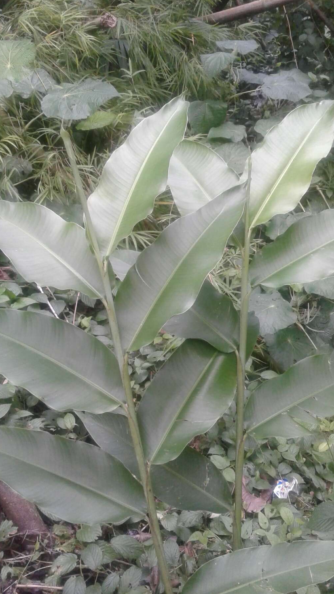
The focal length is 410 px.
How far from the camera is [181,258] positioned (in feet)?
1.64

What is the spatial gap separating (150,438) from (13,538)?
569 millimetres

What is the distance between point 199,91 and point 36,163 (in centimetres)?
85

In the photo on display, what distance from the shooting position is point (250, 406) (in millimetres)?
610

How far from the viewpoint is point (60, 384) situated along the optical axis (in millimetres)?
504

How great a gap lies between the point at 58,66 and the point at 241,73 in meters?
0.96

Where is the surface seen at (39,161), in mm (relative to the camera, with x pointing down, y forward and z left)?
(-484, 1463, 456)

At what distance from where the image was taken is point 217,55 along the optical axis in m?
1.66

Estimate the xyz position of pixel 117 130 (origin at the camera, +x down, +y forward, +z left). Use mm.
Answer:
(-632, 1559, 189)

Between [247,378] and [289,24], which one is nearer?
[247,378]

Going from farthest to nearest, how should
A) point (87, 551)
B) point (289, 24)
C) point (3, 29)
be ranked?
point (289, 24)
point (3, 29)
point (87, 551)

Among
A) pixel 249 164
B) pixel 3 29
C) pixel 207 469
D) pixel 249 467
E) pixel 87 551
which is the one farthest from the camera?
pixel 3 29

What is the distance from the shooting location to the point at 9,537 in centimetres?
88

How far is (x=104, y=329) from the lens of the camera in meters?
1.20

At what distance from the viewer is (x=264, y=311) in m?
1.24

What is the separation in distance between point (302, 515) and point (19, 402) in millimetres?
757

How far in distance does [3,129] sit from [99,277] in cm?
120

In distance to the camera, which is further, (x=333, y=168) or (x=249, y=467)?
(x=333, y=168)

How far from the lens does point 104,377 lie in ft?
1.72

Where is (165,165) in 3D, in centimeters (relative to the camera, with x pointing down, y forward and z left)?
(-16, 52, 0)

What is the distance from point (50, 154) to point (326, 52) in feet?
6.19

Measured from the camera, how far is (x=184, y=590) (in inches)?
21.5

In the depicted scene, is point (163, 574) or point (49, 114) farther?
point (49, 114)
